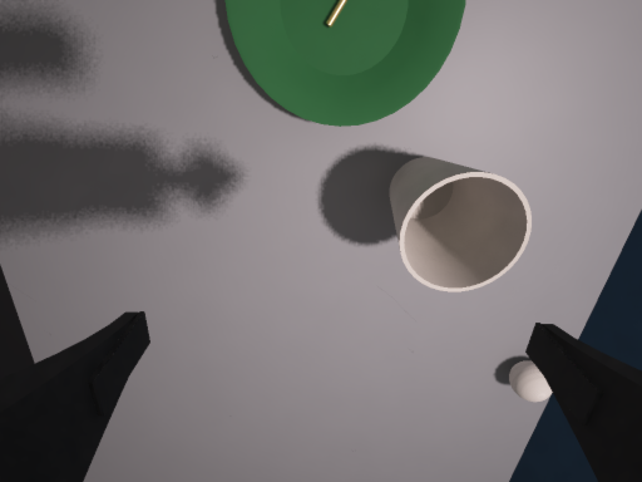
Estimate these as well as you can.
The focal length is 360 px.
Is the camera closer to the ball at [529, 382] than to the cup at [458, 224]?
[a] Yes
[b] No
b
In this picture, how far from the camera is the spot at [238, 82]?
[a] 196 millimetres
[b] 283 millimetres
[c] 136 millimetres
b
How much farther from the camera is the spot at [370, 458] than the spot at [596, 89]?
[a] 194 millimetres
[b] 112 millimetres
a
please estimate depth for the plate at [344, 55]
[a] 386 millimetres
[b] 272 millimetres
b
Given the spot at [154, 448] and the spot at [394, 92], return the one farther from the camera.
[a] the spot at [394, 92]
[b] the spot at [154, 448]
b
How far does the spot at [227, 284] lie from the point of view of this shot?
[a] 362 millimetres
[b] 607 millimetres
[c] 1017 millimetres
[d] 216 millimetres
a
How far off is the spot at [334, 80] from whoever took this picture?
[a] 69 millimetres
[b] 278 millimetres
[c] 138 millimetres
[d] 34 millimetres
b
